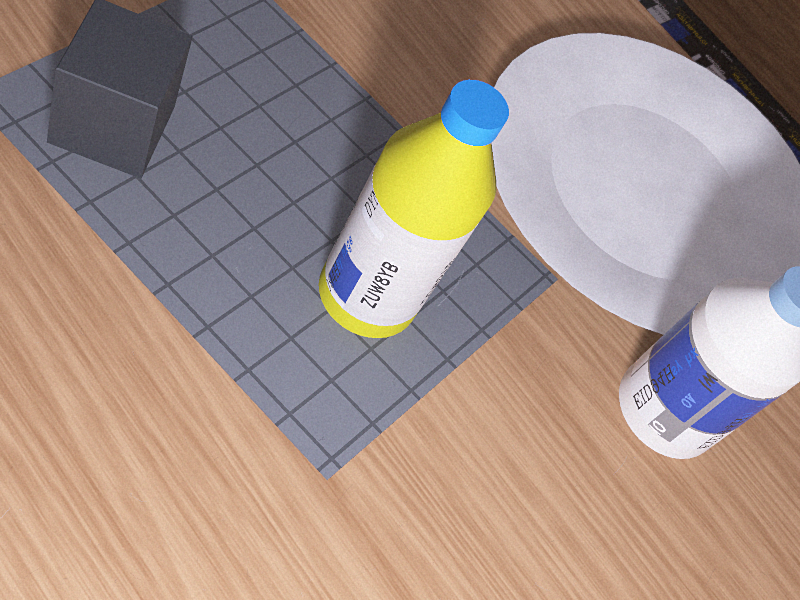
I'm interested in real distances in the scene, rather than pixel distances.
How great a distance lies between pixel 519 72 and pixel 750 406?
295mm

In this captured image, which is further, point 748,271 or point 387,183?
point 748,271

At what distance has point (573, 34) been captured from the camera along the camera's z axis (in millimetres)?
840

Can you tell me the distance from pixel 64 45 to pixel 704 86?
464 millimetres

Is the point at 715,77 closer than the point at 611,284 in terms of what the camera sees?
No

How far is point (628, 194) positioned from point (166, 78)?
1.094 ft

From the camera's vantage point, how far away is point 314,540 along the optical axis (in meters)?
0.595

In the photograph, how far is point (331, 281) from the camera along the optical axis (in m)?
0.653

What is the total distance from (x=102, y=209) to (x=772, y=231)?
0.464 metres

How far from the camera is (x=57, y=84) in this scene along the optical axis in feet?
2.039

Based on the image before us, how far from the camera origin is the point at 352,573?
1.945 ft

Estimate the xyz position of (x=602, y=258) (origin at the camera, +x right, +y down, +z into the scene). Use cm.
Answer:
(13.3, -2.7, 75.1)

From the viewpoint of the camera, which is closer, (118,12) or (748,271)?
(118,12)

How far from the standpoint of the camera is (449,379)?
67.4cm

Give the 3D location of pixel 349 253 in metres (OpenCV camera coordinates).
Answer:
(-0.028, -0.025, 0.626)

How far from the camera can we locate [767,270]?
0.790m

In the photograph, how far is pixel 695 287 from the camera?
30.17 inches

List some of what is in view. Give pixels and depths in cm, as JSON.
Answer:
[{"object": "plate", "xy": [643, 175], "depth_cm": 80.9}, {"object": "bottle", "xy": [415, 213], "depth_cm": 57.0}]
